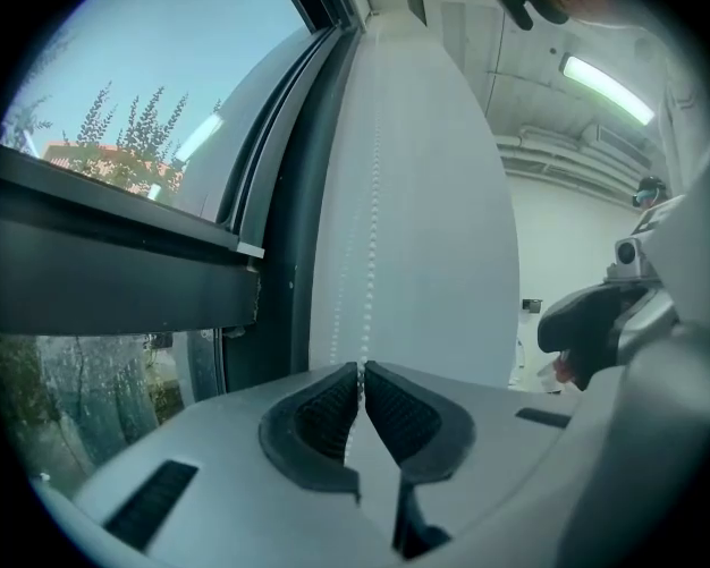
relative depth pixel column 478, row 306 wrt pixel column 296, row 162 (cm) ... -4
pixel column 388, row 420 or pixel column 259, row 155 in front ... pixel column 388, row 420
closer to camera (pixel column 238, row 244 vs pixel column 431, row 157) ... pixel column 238, row 244
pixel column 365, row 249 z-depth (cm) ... 19
